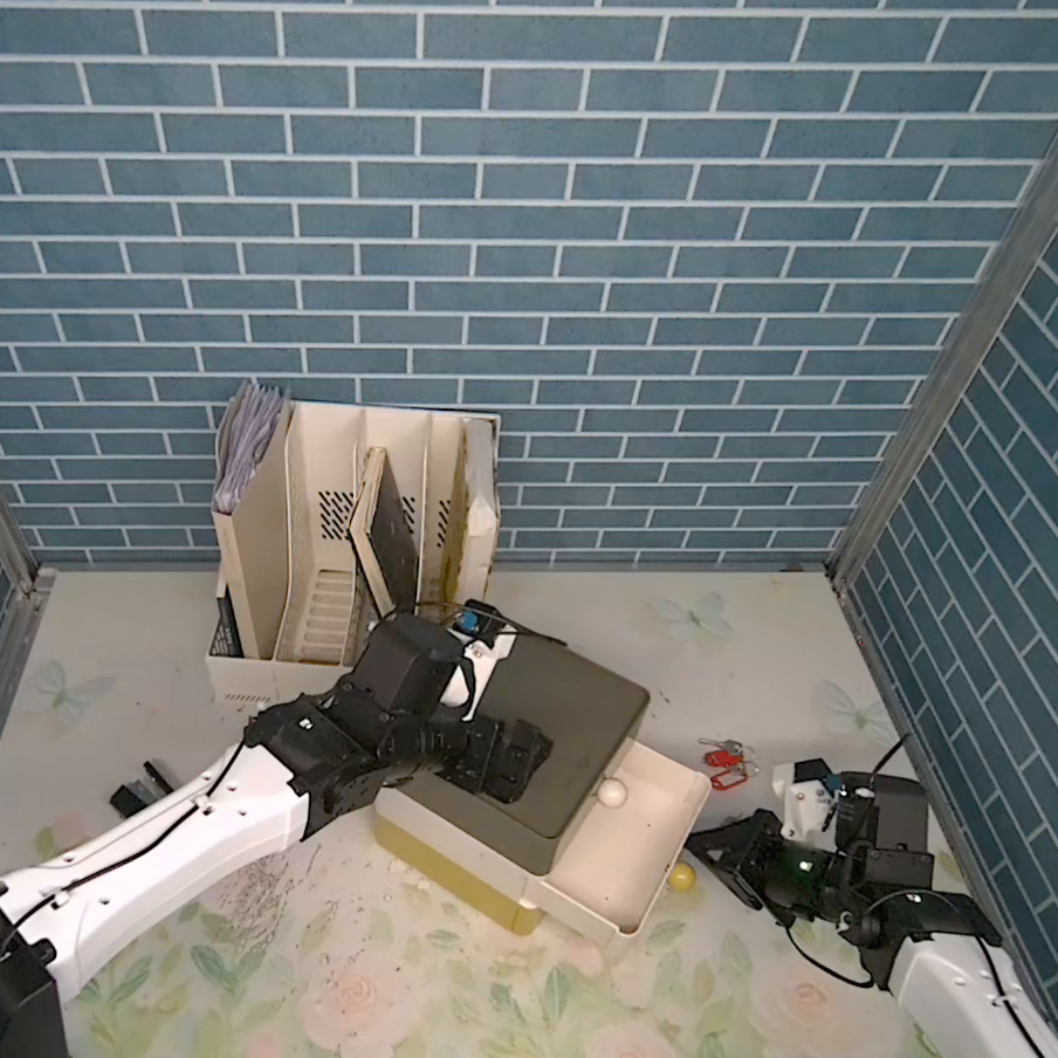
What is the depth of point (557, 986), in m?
0.867
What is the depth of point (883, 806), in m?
0.654
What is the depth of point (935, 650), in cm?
107.6
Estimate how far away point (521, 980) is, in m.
0.869
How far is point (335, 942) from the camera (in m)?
0.894
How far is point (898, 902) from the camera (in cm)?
60.4
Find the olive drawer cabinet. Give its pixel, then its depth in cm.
(496, 856), 79.8 cm
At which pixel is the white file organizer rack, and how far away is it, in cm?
(350, 521), 99.2 cm
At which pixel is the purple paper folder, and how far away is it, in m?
(238, 461), 0.908 m
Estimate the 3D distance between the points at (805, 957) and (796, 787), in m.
0.159
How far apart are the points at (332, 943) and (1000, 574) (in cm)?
83.4
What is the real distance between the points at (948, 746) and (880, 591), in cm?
24.8
